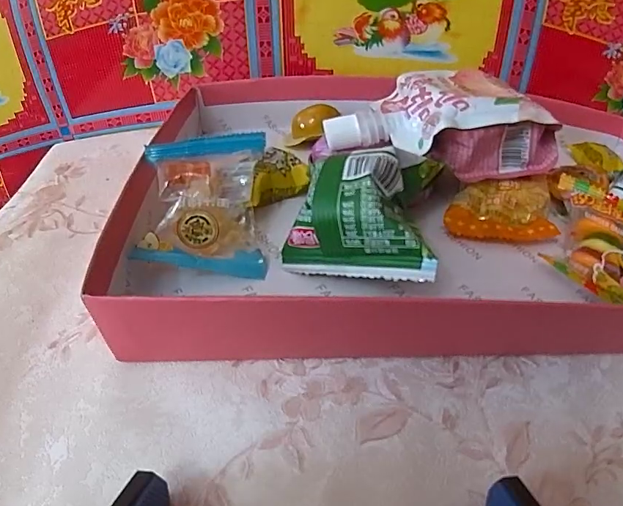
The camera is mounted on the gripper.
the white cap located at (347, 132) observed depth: 0.189 m
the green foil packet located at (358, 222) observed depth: 0.140 m
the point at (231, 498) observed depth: 0.104 m
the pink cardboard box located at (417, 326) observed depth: 0.126 m
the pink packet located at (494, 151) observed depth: 0.174 m
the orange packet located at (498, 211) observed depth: 0.177 m
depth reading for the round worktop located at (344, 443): 0.116 m
